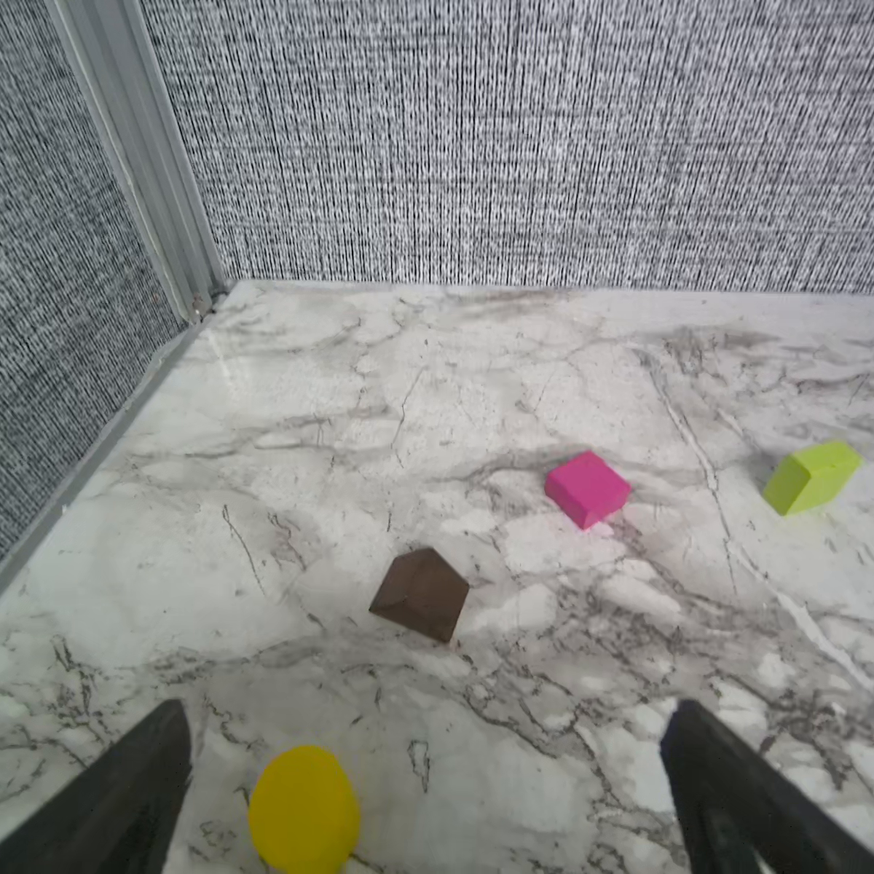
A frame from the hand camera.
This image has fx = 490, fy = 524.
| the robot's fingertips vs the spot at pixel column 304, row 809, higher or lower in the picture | higher |
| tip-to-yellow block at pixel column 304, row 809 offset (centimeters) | left by 3.5, down by 6.9 and forward by 2.5 |
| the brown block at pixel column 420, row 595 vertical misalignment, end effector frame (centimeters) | down by 5.7 |
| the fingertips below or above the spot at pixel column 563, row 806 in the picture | above |
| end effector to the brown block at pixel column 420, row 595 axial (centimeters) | 9.8 |
